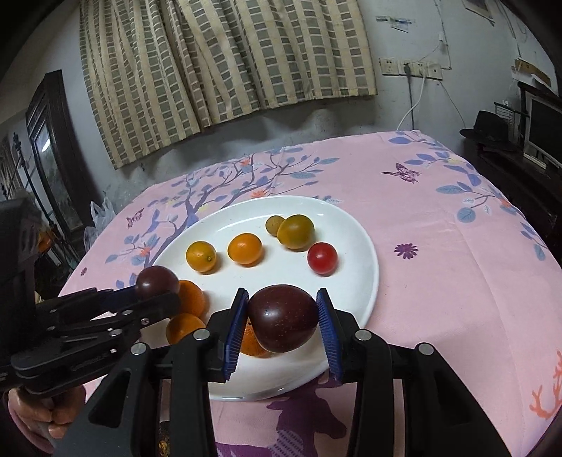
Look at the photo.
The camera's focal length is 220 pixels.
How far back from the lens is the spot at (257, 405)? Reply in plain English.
In camera coordinates, the spot at (257, 405) has a depth of 125 mm.
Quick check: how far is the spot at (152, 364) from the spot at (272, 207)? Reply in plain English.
The spot at (152, 364) and the spot at (272, 207) sit about 245 mm from each other.
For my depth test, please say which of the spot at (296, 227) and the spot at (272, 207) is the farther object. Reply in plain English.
Between the spot at (296, 227) and the spot at (272, 207), the more distant from the lens is the spot at (272, 207).
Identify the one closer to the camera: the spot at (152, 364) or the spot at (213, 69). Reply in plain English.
Out of the spot at (152, 364) and the spot at (213, 69), closest to the camera is the spot at (152, 364).
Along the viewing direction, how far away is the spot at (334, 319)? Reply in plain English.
From the viewpoint of this photo, the spot at (334, 319) is 91 mm away.
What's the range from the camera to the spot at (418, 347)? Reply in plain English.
The spot at (418, 347) sits 65 mm from the camera.
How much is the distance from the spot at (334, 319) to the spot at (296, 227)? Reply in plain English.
In the real scene, the spot at (334, 319) and the spot at (296, 227) are separated by 141 mm, point to point.
